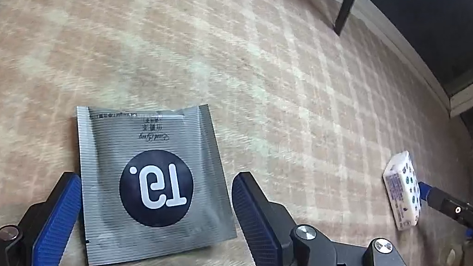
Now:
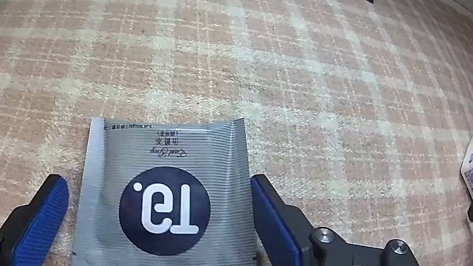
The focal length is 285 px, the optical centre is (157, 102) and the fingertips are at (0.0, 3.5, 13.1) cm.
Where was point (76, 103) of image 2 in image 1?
[139, 56]
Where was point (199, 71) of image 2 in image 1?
[227, 55]
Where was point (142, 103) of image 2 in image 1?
[188, 69]
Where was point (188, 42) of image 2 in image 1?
[218, 29]
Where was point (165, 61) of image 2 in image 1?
[203, 40]
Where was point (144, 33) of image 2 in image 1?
[187, 12]
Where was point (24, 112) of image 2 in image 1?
[88, 53]
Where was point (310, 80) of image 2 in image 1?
[294, 82]
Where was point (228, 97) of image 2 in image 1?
[245, 80]
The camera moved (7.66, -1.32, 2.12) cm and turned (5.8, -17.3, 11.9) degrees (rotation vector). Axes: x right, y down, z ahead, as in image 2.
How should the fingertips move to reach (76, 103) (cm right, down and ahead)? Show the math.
Same point in image 1: (139, 56)
Lens distortion: small
Corrected for the turn = (139, 56) rotated by (-5.8, 17.3, -11.9) degrees = (219, 80)
Parallax in x = 219 - 76 = 143 px
Pixels from centre = 219 - 157 = 62 px
Depth = (focal length · move right - pixels from centre · move ahead) / parallax = (285 · 7.66 - 62 · 2.12) / 143 = (2183.1 - 131.44) / 143 = 2051.66 / 143 = 14.3 cm
Right of the camera = (x - centre x) · depth / focal length = (76 - 157) · 14.3 / 285 = -4.1 cm
Down from the camera = (y - centre y) · depth / focal length = (103 - 102) · 14.3 / 285 = 0.1 cm
Offset = (right, down, depth) - fingertips = (-4.1, 0.1, 14.3) - (0.0, 3.5, 13.1) = (-4.1, -3.4, 1.2) cm
Would the fingertips close on that exact spot? no
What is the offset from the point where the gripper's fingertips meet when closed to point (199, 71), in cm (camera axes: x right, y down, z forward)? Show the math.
Same point in image 1: (227, 55)
Lens distortion: small
Corrected for the turn = (227, 55) rotated by (-5.8, 17.3, -11.9) degrees = (316, 56)
Parallax in x = 316 - 199 = 117 px
Pixels from centre = 316 - 157 = 159 px
Depth = (focal length · move right - pixels from centre · move ahead) / parallax = (285 · 7.66 - 159 · 2.12) / 117 = (2183.1 - 337.08) / 117 = 1846.02 / 117 = 15.8 cm
Right of the camera = (x - centre x) · depth / focal length = (199 - 157) · 15.8 / 285 = 2.3 cm
Down from the camera = (y - centre y) · depth / focal length = (71 - 102) · 15.8 / 285 = -1.7 cm
Offset = (right, down, depth) - fingertips = (2.3, -1.7, 15.8) - (0.0, 3.5, 13.1) = (2.3, -5.2, 2.7) cm
Would the fingertips close on that exact spot? no
